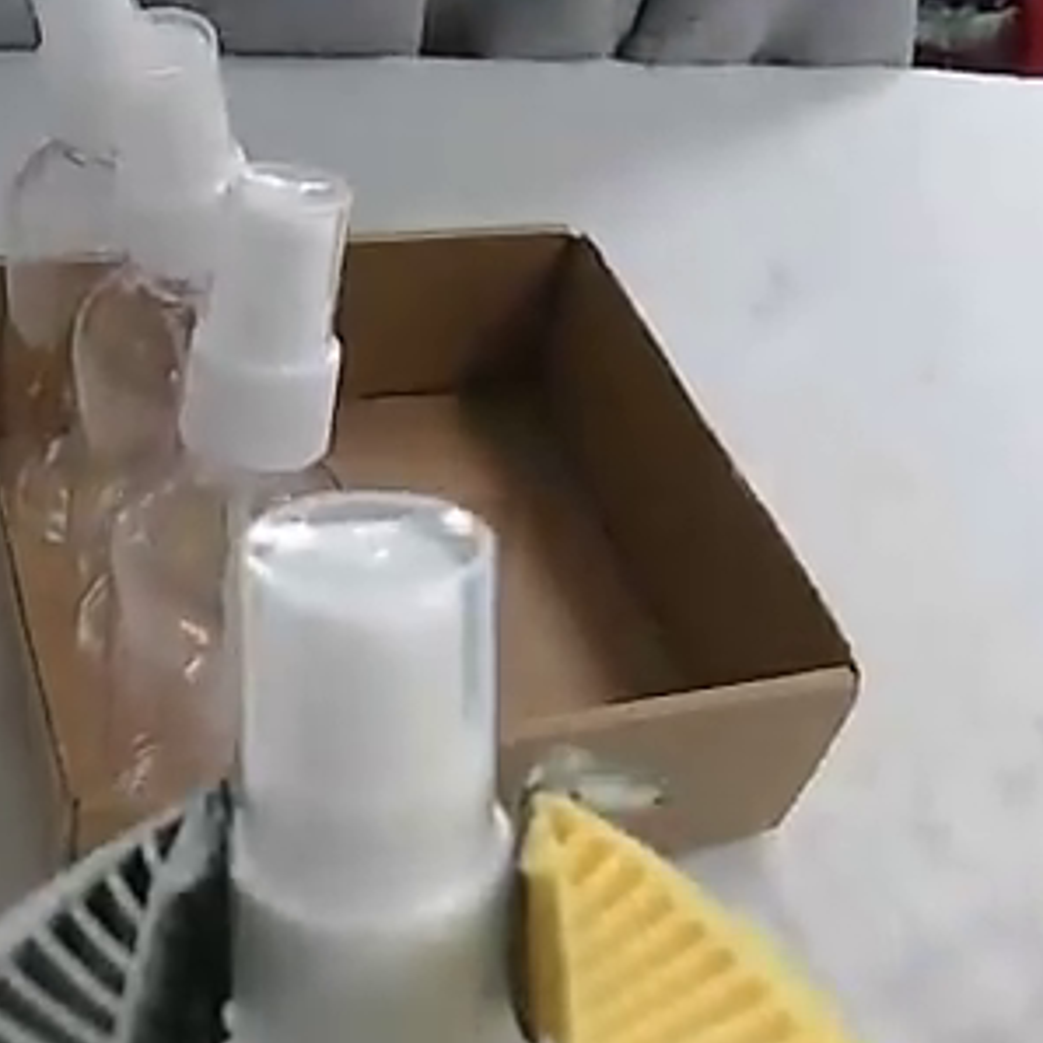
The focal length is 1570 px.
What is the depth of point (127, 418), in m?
0.309
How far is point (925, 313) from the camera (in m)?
0.498
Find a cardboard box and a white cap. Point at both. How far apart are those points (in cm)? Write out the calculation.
Cardboard box: pixel (670, 642), depth ≈ 37.5 cm
White cap: pixel (267, 351), depth ≈ 22.9 cm
Offset across the image ≈ 10.0 cm
Depth offset = 37.5 - 22.9 = 14.6 cm
Distance = √(offset across the image² + depth offset²) = √(10.0² + 14.6²) = 17.7 cm
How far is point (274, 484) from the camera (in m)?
0.245
